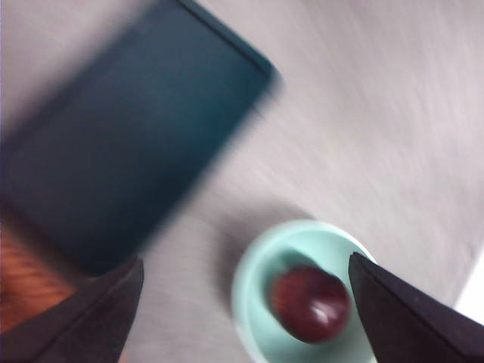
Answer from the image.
How far should the end effector advance along its axis to be level with the teal bowl near column 298, row 242?
Answer:
Ignoring sideways offset, the teal bowl near column 298, row 242 is ahead of the fingertips along the tool axis by 17.4 centimeters.
Where is the teal bowl near column 298, row 242 left-right relative to the gripper fingers, and how far?
Answer:
For the fingers to line up with the teal bowl near column 298, row 242, the hand should shift 4.6 centimeters right.
